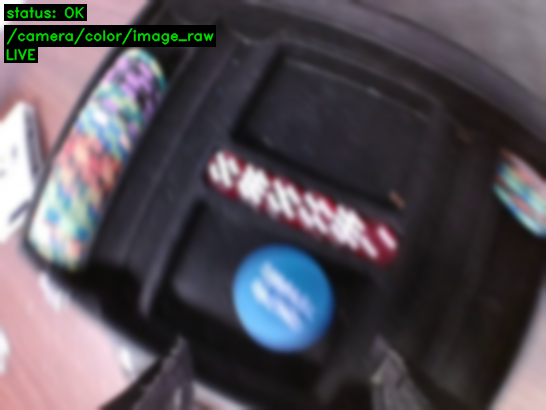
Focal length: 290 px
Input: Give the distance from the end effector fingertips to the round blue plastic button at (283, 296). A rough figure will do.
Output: 4 centimetres in a straight line.
